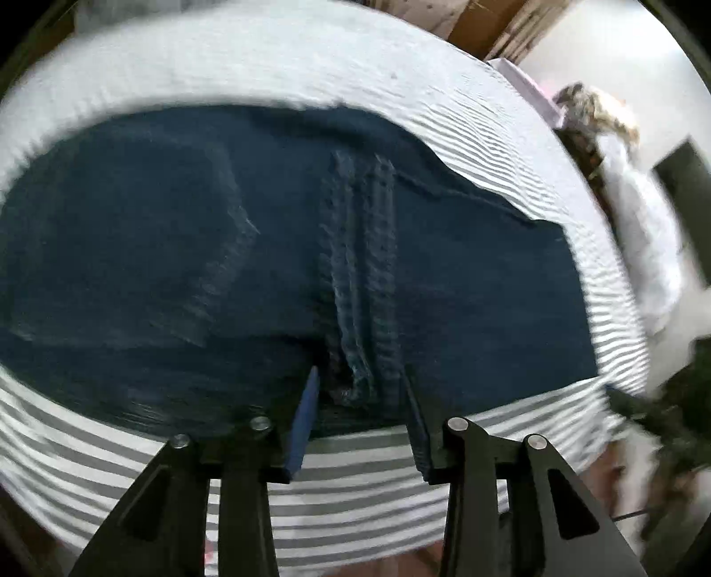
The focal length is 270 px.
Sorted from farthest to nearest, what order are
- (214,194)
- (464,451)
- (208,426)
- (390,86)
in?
1. (390,86)
2. (214,194)
3. (208,426)
4. (464,451)

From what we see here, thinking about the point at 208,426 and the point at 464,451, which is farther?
the point at 208,426

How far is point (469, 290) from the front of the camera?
0.676ft

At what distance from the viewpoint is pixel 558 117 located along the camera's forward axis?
129.3 centimetres

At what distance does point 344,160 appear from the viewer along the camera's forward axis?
0.189 metres

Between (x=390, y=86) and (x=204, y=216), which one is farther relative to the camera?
(x=390, y=86)

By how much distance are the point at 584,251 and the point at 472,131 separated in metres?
0.330

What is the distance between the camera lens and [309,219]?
0.566 feet

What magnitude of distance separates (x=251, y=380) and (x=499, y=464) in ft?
0.417

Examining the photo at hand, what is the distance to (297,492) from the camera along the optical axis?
5.49 inches

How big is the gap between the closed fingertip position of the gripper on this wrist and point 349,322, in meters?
0.038

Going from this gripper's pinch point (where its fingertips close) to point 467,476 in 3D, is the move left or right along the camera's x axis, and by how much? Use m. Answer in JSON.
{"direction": "right", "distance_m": 0.028}

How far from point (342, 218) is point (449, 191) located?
114mm

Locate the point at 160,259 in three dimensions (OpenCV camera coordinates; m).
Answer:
(-0.116, -0.025, 0.132)

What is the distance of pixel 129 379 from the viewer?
0.111 metres

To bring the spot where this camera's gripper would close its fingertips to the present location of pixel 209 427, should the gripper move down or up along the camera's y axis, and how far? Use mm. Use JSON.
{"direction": "down", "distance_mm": 35}

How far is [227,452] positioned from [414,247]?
17.2 centimetres

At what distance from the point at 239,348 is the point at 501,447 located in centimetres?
13.4

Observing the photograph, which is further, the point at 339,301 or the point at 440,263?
the point at 440,263

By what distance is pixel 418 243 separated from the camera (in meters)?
0.195

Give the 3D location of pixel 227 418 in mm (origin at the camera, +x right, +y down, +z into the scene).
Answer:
(-71, 65, 131)

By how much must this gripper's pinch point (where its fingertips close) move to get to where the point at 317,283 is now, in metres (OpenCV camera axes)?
(-0.023, -0.045, 0.033)

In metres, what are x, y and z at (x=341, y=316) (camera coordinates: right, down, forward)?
(-0.008, 0.009, 0.161)

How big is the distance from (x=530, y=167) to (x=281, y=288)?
53.6 centimetres

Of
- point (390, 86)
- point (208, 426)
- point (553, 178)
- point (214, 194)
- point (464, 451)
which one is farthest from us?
point (553, 178)

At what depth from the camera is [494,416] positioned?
0.206 meters

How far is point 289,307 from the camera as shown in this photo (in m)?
0.156
